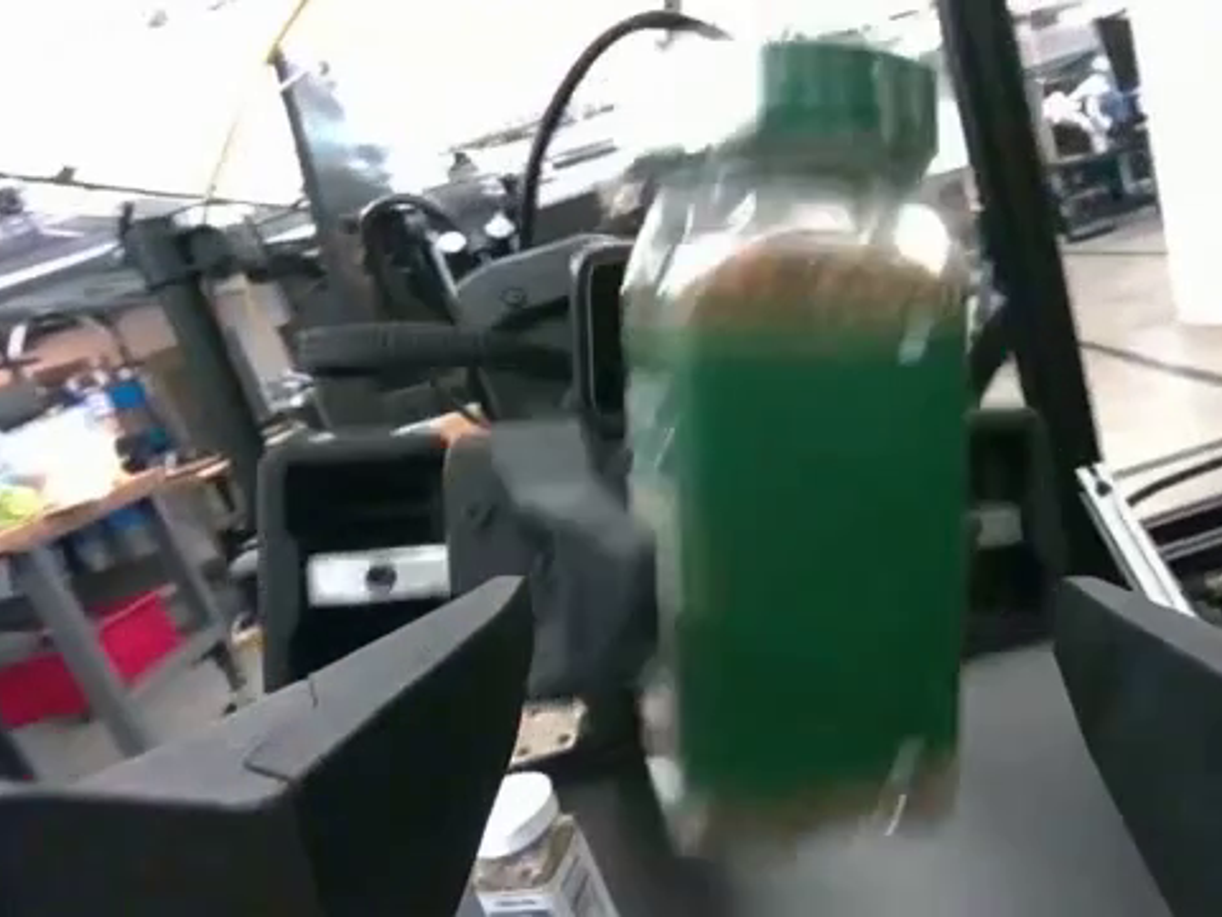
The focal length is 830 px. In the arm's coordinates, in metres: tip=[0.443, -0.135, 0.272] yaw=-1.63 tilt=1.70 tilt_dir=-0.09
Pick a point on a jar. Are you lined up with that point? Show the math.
Jar: at (798, 459)
Where the gripper would land if lowered straight down: (799, 609)
Gap right in the image ≈ 0.005 m
Gap up in the image ≈ 0.004 m
Image right, in the arm's axes = (cos(yaw), sin(yaw)) = (cos(-1.63), sin(-1.63)) = (-0.059, -0.998)
Image up, in the arm's axes = (-sin(yaw), cos(yaw)) = (0.998, -0.059)
Move = gap right · image right + gap up · image up = 0.005 · (-0.059, -0.998) + 0.004 · (0.998, -0.059) = (0.004, -0.005) m
Goal = tip + move = (0.443, -0.135) + (0.004, -0.005) = (0.447, -0.140) m
Distance to move = √(0.004² + (-0.005)²) = 0.006 m
Lined up (within 0.02 m)? 0.006 < 0.02, so yes
